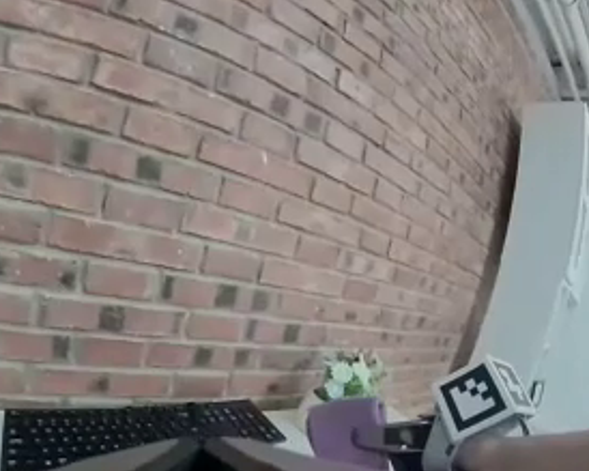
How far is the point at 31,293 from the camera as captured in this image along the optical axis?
341 millimetres

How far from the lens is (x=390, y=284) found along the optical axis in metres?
0.87

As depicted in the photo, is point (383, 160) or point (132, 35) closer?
point (132, 35)

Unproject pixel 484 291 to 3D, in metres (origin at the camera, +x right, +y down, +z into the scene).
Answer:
(0.833, 0.217, 1.382)

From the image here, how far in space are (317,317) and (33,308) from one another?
0.56 meters

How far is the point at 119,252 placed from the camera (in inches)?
16.59

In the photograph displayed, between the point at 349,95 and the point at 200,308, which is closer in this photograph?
the point at 200,308

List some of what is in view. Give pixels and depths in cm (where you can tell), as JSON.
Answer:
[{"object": "cloth", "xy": [345, 431]}, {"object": "brick wall", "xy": [95, 127], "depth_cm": 38.3}]

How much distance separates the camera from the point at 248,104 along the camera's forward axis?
1.763 feet

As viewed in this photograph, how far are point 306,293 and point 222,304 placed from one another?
19.7 cm

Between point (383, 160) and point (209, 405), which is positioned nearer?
point (209, 405)

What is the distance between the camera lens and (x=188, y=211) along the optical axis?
1.599ft

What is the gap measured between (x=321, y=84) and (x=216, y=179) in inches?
11.80

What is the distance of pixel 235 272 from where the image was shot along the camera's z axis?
558 mm

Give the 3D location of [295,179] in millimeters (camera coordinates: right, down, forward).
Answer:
(3, -104, 620)

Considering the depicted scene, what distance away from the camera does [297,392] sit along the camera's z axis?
71.0 cm

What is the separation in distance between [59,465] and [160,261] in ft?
1.05

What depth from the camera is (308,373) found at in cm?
72.0
